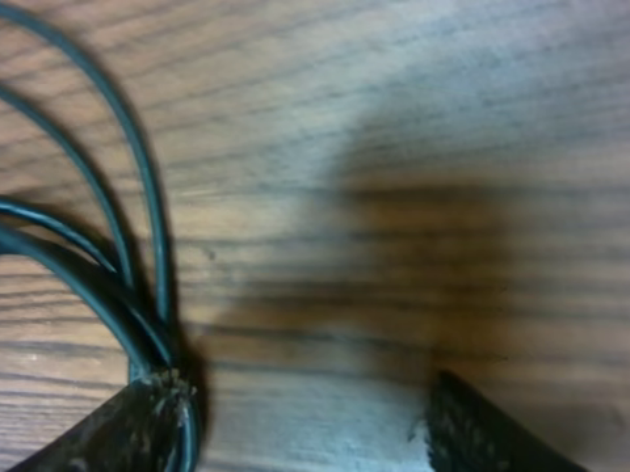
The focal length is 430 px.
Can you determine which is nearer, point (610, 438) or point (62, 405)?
point (610, 438)

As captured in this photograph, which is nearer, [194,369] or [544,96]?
[544,96]

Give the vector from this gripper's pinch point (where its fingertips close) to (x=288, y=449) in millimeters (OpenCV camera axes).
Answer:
(-6, 20, 14)

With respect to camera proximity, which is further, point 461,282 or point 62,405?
point 62,405

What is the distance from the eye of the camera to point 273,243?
0.103 metres

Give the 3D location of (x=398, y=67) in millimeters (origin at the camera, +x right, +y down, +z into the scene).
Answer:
(18, -36, 91)

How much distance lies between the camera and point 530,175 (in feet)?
0.288

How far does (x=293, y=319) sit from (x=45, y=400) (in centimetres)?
8.4

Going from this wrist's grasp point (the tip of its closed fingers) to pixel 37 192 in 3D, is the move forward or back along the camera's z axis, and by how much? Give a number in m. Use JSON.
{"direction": "forward", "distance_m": 0.022}

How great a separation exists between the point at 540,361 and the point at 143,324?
0.093 meters

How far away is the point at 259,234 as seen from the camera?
10.3 centimetres

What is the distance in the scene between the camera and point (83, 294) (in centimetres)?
10.7

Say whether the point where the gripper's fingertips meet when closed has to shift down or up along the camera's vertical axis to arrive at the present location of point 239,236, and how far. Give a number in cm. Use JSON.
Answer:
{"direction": "up", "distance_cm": 3.4}

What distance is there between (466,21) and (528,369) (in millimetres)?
75

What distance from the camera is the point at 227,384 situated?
111 mm

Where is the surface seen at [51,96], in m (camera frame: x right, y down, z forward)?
(-0.070, -0.037, 0.112)

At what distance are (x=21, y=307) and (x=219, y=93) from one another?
0.285ft

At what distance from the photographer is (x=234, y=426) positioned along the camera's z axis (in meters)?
0.112

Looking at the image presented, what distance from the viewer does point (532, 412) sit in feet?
0.308

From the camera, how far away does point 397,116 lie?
9.2cm

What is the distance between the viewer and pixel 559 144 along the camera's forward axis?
0.282ft

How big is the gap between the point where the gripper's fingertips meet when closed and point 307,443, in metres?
0.022

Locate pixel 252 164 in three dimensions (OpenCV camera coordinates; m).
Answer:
(-0.015, -0.017, 0.101)

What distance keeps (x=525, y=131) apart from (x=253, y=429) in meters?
0.096
